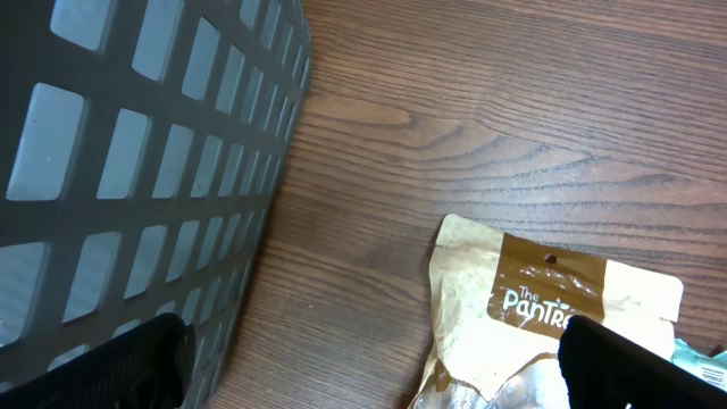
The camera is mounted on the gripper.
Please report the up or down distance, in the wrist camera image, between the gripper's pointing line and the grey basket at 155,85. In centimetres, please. 5.6 up
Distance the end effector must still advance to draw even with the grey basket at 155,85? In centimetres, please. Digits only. 4.5
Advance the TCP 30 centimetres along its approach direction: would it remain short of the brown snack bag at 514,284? No.
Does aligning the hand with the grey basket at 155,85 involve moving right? No.
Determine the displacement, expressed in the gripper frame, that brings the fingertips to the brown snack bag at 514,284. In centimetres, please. 9.9 right, then 8.1 down, then 12.4 forward
